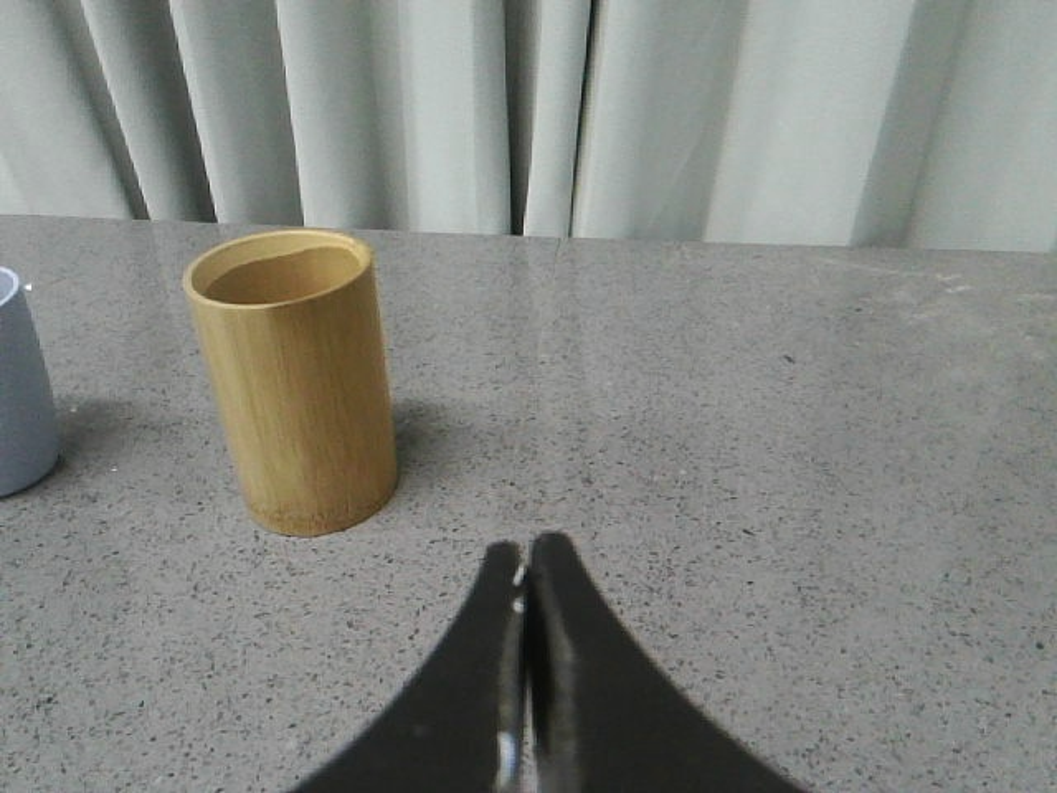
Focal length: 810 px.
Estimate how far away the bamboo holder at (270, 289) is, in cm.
39.0
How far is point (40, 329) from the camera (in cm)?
57.9
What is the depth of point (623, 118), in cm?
64.7
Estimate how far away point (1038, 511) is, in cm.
41.0
